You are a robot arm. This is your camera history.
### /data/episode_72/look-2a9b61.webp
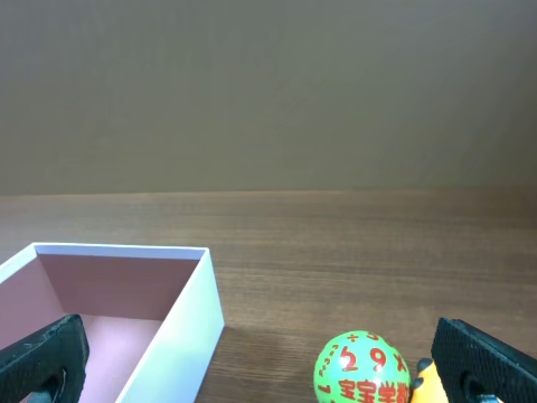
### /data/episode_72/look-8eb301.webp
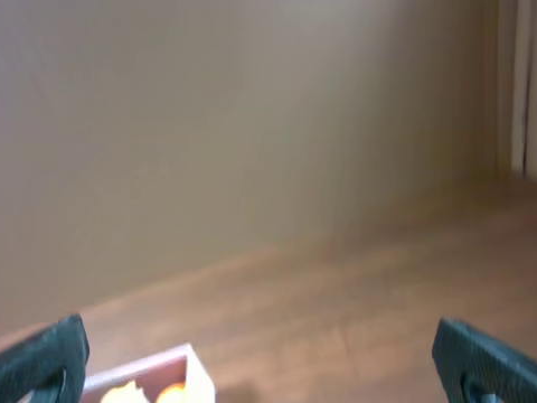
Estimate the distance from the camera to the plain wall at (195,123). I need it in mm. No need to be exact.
688
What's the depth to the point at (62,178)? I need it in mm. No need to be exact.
704
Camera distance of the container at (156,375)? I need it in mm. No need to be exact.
498
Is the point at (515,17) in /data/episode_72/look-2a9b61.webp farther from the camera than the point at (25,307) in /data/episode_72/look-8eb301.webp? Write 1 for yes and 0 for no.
0
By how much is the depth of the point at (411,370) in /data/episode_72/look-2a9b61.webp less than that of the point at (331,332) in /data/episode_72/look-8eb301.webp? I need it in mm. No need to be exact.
254
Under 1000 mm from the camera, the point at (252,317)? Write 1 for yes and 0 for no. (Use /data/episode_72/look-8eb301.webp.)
1
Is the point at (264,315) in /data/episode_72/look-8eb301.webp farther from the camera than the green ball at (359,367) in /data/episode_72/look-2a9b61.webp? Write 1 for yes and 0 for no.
1
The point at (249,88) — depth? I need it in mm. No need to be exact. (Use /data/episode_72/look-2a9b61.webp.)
580
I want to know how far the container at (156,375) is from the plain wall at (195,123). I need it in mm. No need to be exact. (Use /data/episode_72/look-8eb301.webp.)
431
